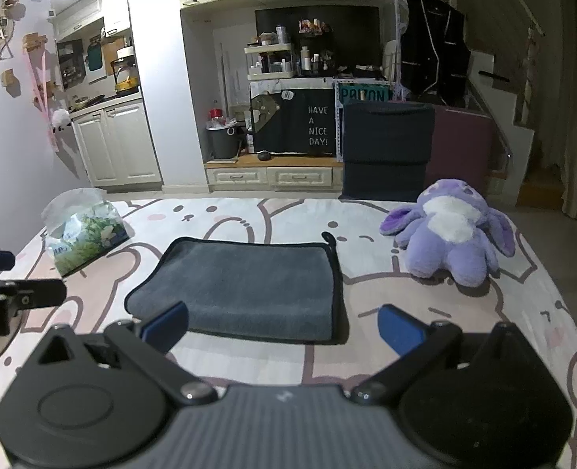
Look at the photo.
<question>I need to know which of pixel column 346, row 76 and the purple plush toy near column 448, row 233 is farther from the camera.</question>
<answer>Pixel column 346, row 76.</answer>
<question>Would you say pixel column 274, row 162 or pixel column 523, row 253 is farther from the camera?</question>
<answer>Pixel column 274, row 162.</answer>
<question>camera to pixel column 270, row 233 distance pls
I need it in cm.</question>
<answer>About 53.2 centimeters.</answer>
<question>Give the depth of pixel column 369, row 212 relative to the camera. I need it in cm.</question>
<answer>About 56.6 centimeters.</answer>
<question>Tell me how far it is between the purple plush toy near column 448, row 233 and pixel column 245, row 364. I need it in cm.</question>
<answer>About 33.3 centimeters.</answer>
<question>Determine whether pixel column 274, row 48 is positioned at a distance of less than 72 centimeters from the camera. Answer yes or no.</question>
<answer>No.</answer>
<question>Is pixel column 245, row 364 less than 60 centimeters away from where the picture was taken? Answer yes or no.</question>
<answer>Yes.</answer>
